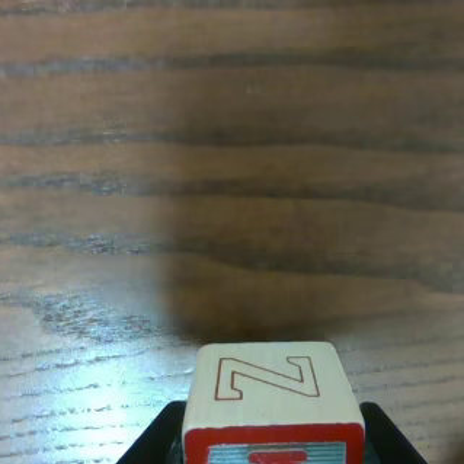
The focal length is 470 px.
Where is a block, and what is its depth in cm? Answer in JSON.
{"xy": [274, 421], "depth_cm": 7.7}
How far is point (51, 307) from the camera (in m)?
0.111
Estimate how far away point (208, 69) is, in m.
0.103
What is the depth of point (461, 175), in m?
0.111
